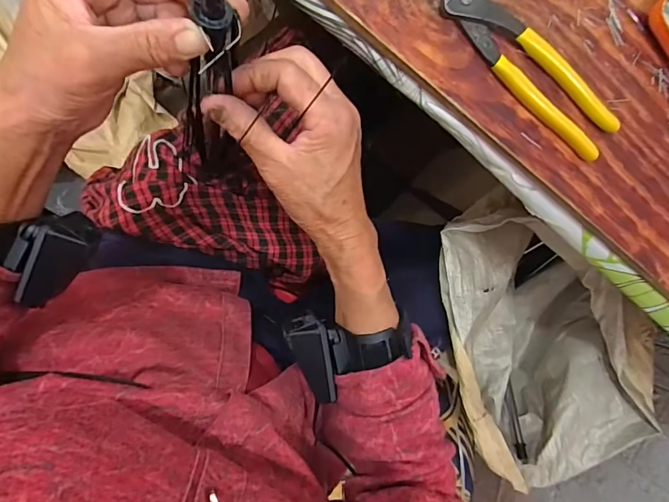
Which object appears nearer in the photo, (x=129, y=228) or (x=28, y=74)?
(x=28, y=74)

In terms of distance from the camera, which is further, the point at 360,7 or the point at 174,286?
the point at 174,286

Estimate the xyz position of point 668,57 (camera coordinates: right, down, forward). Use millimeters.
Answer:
(266, -154, 324)

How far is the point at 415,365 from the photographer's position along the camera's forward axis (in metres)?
0.326

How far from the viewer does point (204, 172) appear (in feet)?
1.528

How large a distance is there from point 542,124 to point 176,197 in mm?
346

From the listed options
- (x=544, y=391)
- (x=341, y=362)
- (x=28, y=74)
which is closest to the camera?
(x=28, y=74)

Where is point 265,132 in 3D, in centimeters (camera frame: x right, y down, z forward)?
(-4.3, -7.5, 26.9)

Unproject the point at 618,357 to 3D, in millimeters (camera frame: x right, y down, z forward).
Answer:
(375, 138, 568)

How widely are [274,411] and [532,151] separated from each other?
286 millimetres

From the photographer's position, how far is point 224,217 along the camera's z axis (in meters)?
0.453

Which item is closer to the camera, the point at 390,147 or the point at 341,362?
the point at 341,362

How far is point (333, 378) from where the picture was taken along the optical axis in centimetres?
34.6

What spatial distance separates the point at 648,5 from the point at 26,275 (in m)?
0.500

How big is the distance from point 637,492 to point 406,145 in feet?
2.573

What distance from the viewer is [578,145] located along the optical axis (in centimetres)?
31.9

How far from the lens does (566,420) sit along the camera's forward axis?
22.97 inches

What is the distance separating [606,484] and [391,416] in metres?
0.685

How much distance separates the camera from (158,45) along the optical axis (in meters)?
0.228

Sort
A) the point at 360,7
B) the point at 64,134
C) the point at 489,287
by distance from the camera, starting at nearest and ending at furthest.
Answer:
1. the point at 64,134
2. the point at 360,7
3. the point at 489,287

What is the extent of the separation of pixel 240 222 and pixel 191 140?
9.9 centimetres

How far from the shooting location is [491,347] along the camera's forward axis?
65.8 centimetres

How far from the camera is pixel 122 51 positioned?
221 millimetres
